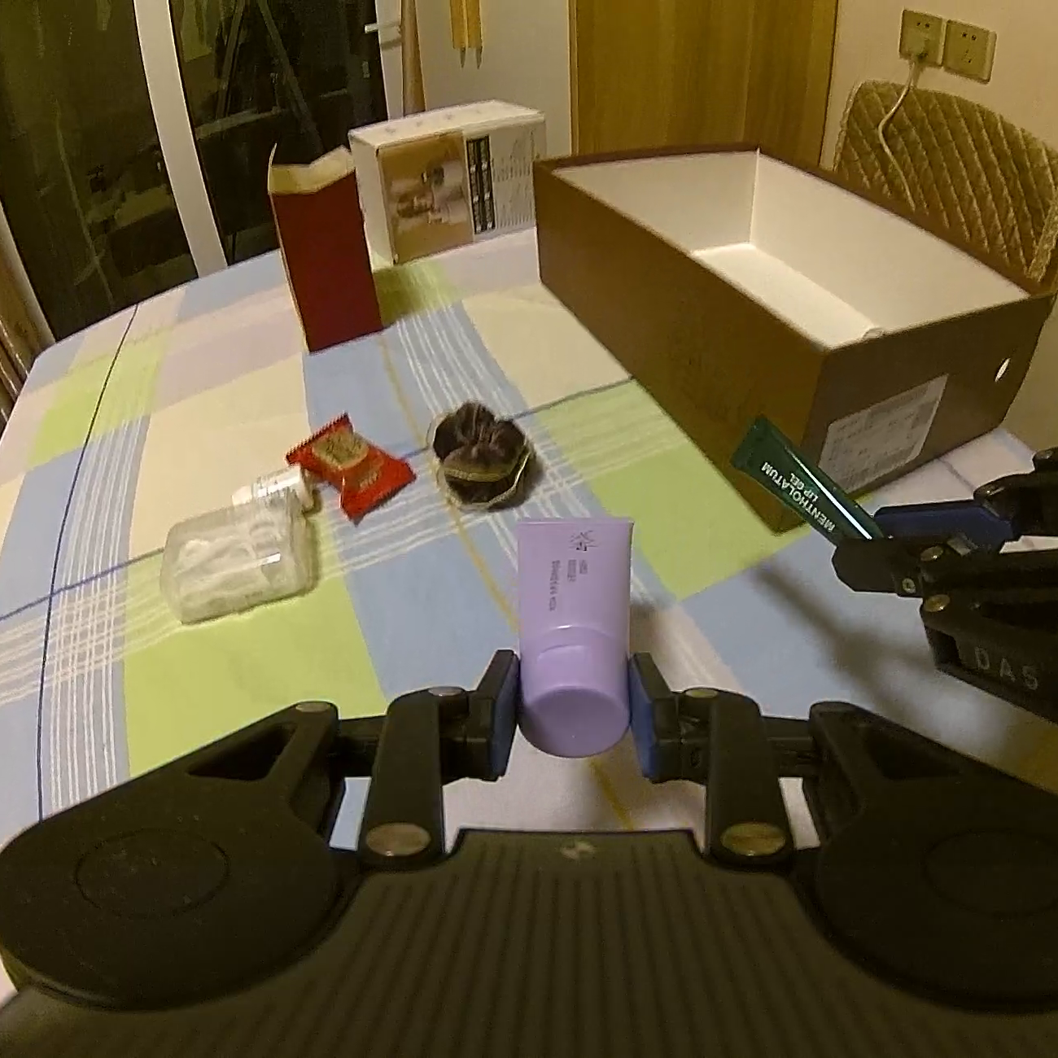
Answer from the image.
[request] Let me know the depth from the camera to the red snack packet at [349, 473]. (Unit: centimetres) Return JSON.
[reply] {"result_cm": 33.1}
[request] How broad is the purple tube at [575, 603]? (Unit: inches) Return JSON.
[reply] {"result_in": 1.1}
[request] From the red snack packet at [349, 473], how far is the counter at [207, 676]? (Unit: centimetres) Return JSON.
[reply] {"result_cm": 14.1}
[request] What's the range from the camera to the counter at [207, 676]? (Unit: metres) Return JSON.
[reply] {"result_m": 0.263}
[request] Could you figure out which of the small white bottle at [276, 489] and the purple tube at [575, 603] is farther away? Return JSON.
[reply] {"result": "small white bottle"}
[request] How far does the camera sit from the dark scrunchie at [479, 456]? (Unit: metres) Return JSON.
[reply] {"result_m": 0.322}
